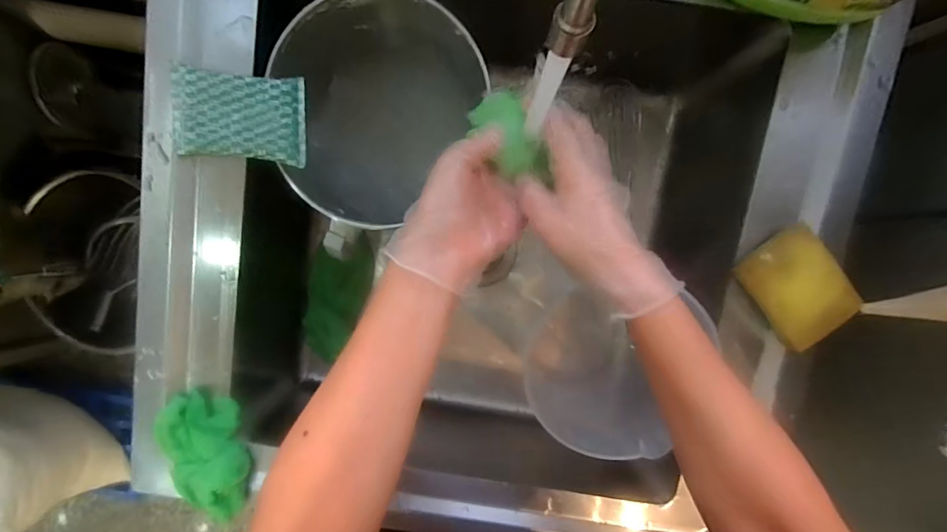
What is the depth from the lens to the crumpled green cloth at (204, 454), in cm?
50.0
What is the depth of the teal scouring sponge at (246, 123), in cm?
46.0
